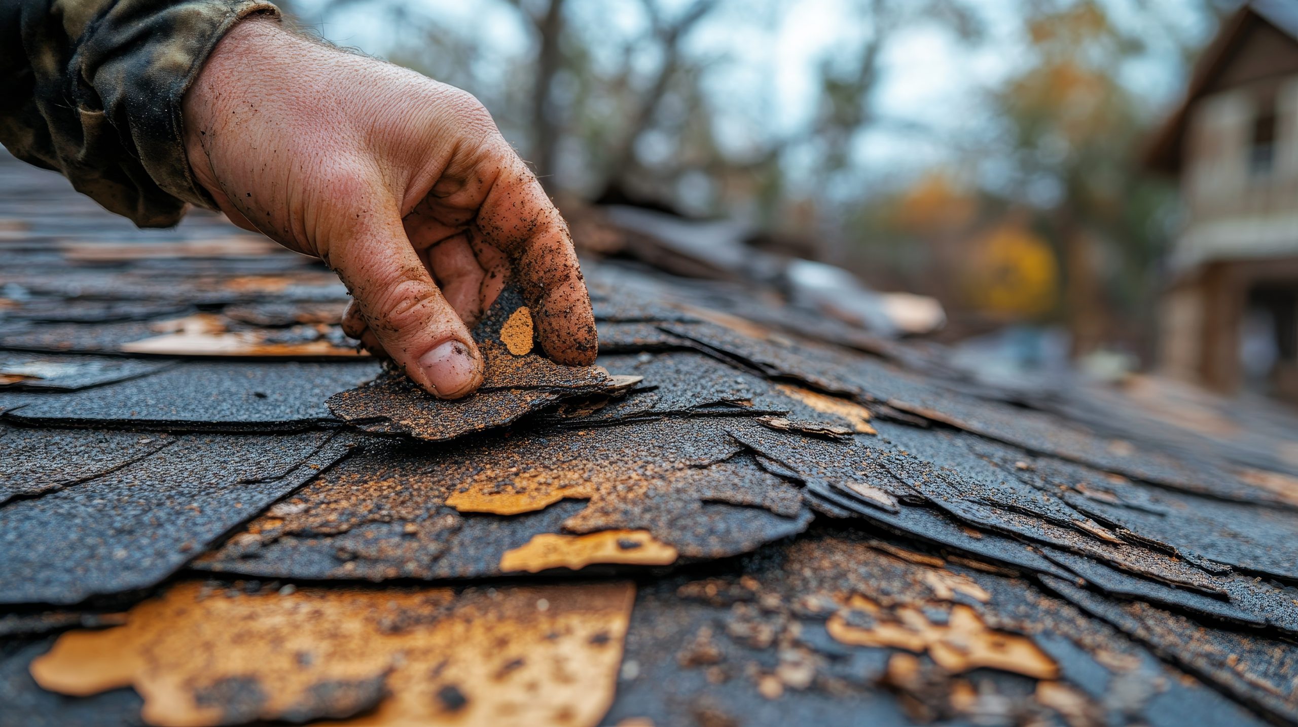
Query: Which is nearer to us in this shot, the damaged shingle at (515,503) or pixel (167,144)?
A) pixel (167,144) B) the damaged shingle at (515,503)
Result: B
Query: Estimate the camera's range to pixel (393,585).
A) 5.8 cm B) 27.2 cm C) 2.6 cm D) 12.5 cm
Result: B
Query: How far off is pixel (890,525) from whoever took this picture?
A) 30.7 cm B) 44.2 cm
Result: A
Query: How far is pixel (463,585) from me, looking through this camera?
A) 43.8 cm B) 27.2 cm
Result: B
